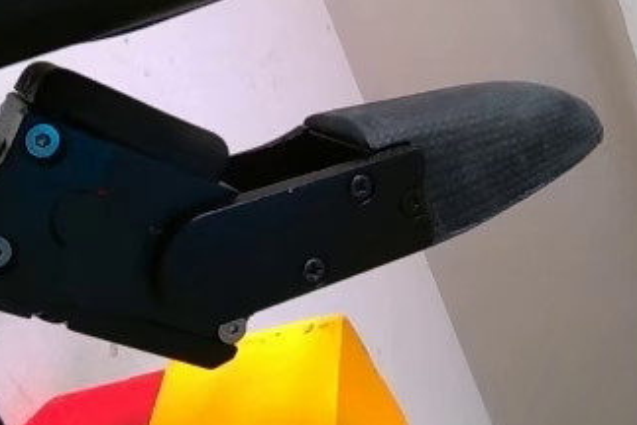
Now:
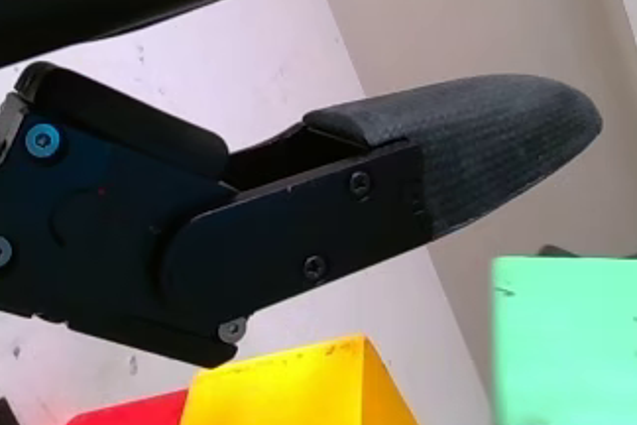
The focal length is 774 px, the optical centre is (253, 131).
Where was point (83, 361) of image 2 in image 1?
[61, 343]
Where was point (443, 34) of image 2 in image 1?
[439, 36]
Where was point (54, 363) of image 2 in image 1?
[30, 344]
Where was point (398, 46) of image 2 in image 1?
[394, 47]
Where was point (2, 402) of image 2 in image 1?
out of view
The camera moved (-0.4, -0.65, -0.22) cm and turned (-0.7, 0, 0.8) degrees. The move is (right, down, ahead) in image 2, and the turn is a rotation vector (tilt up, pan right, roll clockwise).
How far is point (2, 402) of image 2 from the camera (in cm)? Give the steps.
Same point in image 1: out of view, so can't triangulate
Depth ≈ 17.4 cm
